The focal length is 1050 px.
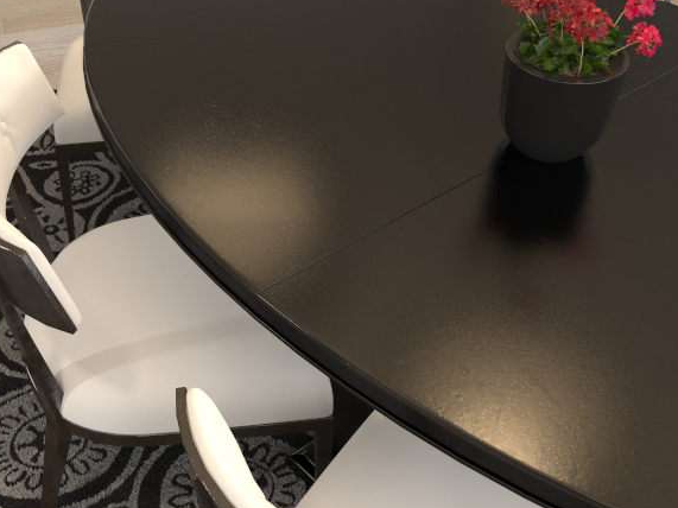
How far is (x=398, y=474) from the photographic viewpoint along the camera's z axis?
163 cm

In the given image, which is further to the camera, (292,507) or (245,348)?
(292,507)

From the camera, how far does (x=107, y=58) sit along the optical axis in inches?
75.8

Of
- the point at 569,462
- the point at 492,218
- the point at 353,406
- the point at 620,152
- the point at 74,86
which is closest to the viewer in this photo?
the point at 569,462

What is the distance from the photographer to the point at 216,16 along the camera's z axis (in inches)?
81.5

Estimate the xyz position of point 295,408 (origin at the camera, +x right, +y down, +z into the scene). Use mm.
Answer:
(-77, 270, 1816)

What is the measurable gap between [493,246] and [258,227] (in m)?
0.35

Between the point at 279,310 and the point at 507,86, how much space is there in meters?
0.54

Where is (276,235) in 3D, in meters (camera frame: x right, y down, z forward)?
(-0.09, -0.03, 1.55)

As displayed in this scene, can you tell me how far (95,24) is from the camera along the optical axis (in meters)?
2.03

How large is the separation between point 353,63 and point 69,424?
834 millimetres

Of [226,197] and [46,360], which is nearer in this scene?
[226,197]

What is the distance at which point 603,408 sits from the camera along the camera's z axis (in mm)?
1321

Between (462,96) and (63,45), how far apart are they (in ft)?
6.67

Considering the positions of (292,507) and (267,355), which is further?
(292,507)

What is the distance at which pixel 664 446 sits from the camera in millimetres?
1279

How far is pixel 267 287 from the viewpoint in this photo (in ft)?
4.80

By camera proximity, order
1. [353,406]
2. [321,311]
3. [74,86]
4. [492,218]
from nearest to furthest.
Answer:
[321,311] → [492,218] → [353,406] → [74,86]

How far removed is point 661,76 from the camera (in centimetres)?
196

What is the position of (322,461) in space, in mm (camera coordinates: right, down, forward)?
(-31, 381, 1917)

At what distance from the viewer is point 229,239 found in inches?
60.6

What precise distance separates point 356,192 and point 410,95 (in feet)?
1.01

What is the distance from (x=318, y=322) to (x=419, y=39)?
0.81 metres
